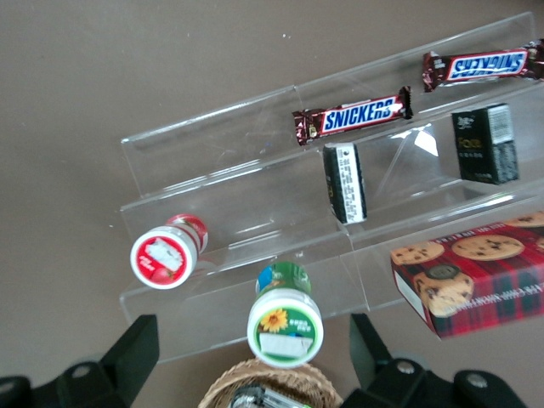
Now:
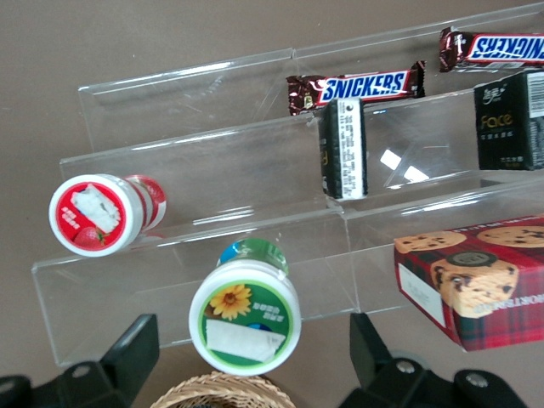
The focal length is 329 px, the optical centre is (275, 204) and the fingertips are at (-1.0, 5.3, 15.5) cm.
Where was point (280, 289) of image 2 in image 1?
[306, 309]
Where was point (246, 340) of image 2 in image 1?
[287, 344]
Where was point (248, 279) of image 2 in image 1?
[284, 304]
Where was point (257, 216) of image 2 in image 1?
[281, 237]
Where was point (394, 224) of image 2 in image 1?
[391, 236]
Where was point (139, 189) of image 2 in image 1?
[189, 231]
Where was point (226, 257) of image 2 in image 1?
[263, 280]
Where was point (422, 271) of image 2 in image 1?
[408, 280]
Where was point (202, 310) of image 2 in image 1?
[256, 327]
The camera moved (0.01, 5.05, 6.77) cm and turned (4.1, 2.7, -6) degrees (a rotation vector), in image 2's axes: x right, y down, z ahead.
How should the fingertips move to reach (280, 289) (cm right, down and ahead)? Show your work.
Match in image 1: (306, 309)
Lens distortion: small
Without the rotation = (306, 309) rotated by (-4.1, -2.7, 6) degrees = (278, 337)
Disparity in y = 337 − 289 = 48 px
Pixels from centre = 337 − 204 = 133 px
Depth = (focal length × move down − pixels from centre × move ahead) ÷ disparity = (329 × 5.05 − 133 × 6.77) ÷ 48 = (1661.45 − 900.41) ÷ 48 = 761.04 ÷ 48 = 15.9 cm
Right of the camera = (x − centre x) × depth ÷ focal length = (280 − 275) × 15.9 ÷ 329 = 0.2 cm
Down from the camera = (y − centre y) × depth ÷ focal length = (289 − 204) × 15.9 ÷ 329 = 4.1 cm
From the fingertips = (right, down, depth) − fingertips = (0.2, 4.1, 15.9) − (-1.0, 5.3, 15.5) = (1.2, -1.2, 0.4) cm
Between the fingers? maybe
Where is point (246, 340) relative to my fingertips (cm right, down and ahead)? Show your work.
Match in image 1: (287, 344)
Lens distortion: small
Without the rotation = (287, 344) rotated by (-4.1, -2.7, 6) degrees = (255, 372)
Disparity in y = 372 − 340 = 32 px
Pixels from centre = 372 − 204 = 168 px
Depth = (focal length × move down − pixels from centre × move ahead) ÷ disparity = (329 × 5.05 − 168 × 6.77) ÷ 32 = (1661.45 − 1137.36) ÷ 32 = 524.09 ÷ 32 = 16.4 cm
Right of the camera = (x − centre x) × depth ÷ focal length = (246 − 275) × 16.4 ÷ 329 = -1.4 cm
Down from the camera = (y − centre y) × depth ÷ focal length = (340 − 204) × 16.4 ÷ 329 = 6.8 cm
From the fingertips = (right, down, depth) − fingertips = (-1.4, 6.8, 16.4) − (-1.0, 5.3, 15.5) = (-0.4, 1.5, 0.9) cm
Between the fingers? maybe
